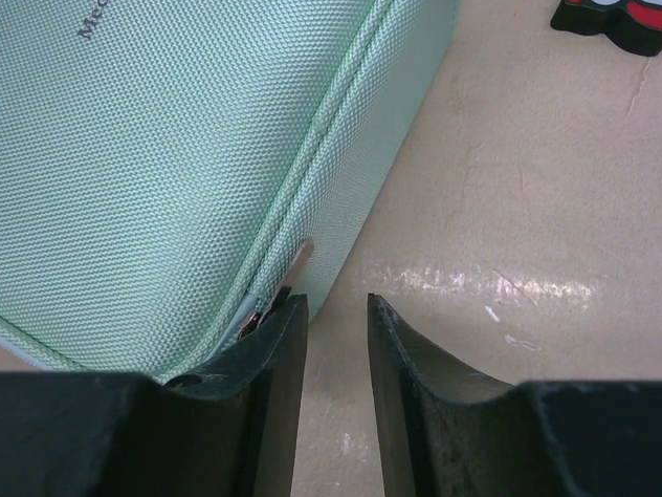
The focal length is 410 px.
Prompt: What's the 3D distance pixel (66, 288) to pixel (133, 215), in cm? Round it. Just the number.
Response: 3

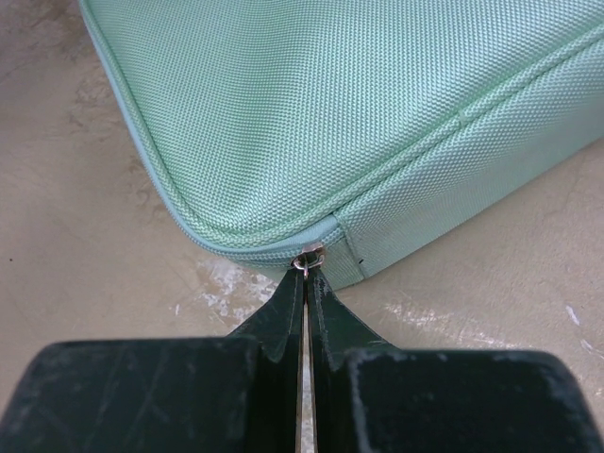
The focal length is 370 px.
Prompt: What's the 3D distance pixel (563, 180) to pixel (65, 140), in cm? Round it. Just the number.
Response: 35

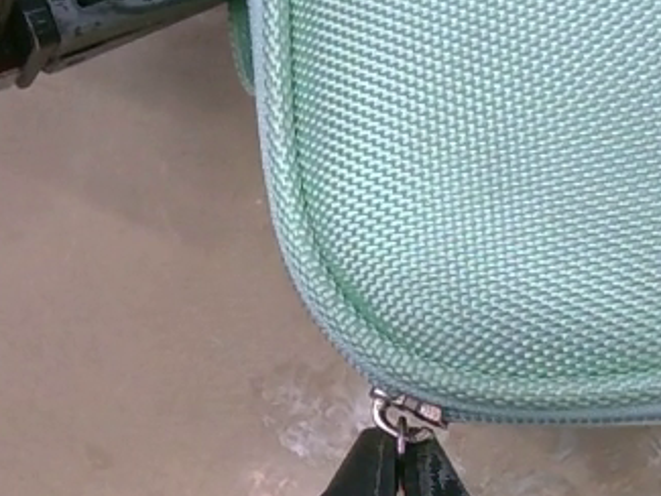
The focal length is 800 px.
Prompt: What's the 3D distance pixel (497, 346) to pixel (86, 149), in cm? Round it. Just the number.
Response: 20

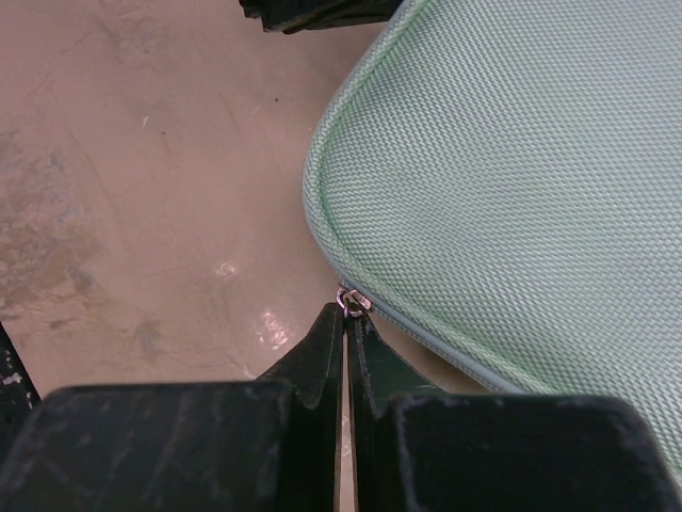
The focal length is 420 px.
Prompt: What's the 3D distance pixel (331, 238) to pixel (46, 345), in cm? Round it. Just the number.
Response: 21

